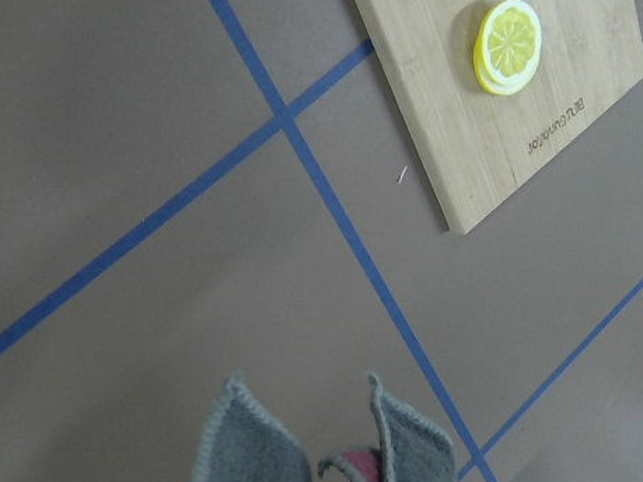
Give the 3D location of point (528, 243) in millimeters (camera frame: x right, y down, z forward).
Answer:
(184, 2, 590)

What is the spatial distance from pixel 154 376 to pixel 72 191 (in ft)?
0.442

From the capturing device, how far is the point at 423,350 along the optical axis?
55.4 centimetres

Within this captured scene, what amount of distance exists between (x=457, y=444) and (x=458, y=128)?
29.7 centimetres

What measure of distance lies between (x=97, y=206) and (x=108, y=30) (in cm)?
9.9

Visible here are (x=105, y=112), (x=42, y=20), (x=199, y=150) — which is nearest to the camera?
(x=42, y=20)

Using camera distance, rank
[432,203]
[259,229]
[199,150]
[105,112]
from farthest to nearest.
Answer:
1. [432,203]
2. [259,229]
3. [199,150]
4. [105,112]

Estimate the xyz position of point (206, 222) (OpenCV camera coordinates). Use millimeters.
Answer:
(-74, -12, 417)

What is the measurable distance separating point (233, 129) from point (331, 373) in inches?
8.16

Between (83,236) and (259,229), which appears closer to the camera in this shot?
(83,236)

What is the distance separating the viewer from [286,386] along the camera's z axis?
0.484 metres

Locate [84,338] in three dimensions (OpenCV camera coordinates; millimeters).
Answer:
(-145, 60, 392)

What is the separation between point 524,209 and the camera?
57.6 centimetres

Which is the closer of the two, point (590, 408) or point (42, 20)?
point (42, 20)

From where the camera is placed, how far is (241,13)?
1.297ft

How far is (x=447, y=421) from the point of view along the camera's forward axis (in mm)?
592

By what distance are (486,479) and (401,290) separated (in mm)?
251

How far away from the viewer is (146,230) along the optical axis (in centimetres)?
39.6

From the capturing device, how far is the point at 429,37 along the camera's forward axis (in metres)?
0.455

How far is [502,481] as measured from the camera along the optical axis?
2.166 ft

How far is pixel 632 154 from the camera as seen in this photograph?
63.7 centimetres

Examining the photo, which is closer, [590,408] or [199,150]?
[199,150]

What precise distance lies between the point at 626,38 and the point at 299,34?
31.2 centimetres
